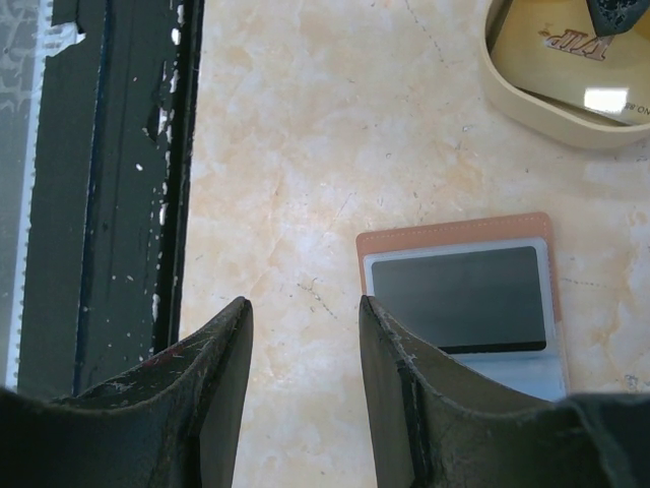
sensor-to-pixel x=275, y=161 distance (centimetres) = 28.2
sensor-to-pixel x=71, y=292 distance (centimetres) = 31.4
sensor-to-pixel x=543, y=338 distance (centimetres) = 22.5
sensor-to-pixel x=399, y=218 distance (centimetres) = 25.8
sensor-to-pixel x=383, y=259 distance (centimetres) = 24.6
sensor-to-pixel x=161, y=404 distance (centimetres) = 6.4
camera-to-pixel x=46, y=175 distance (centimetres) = 32.5
